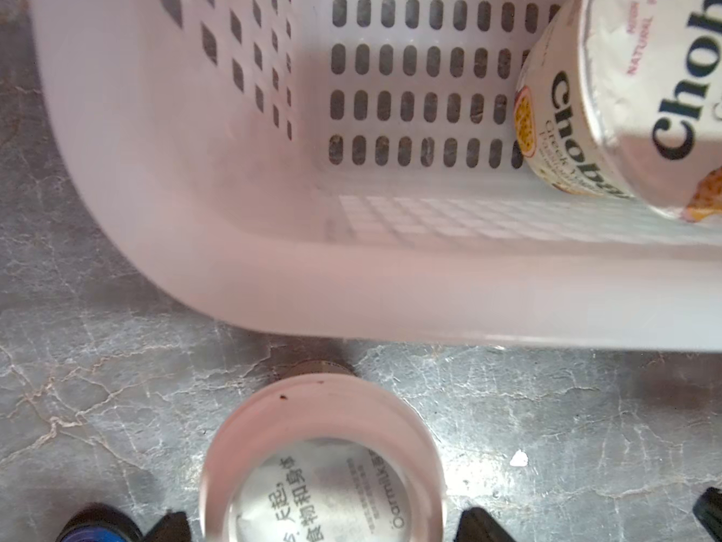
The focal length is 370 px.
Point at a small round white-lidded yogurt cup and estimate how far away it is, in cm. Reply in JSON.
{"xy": [322, 496], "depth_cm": 9.9}
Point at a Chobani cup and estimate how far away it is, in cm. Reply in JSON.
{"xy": [683, 101], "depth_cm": 10.0}
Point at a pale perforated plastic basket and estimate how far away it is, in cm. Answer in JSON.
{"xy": [347, 167], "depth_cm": 15.2}
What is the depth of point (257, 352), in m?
0.169
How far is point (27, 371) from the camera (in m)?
0.167
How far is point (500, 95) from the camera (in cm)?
15.0
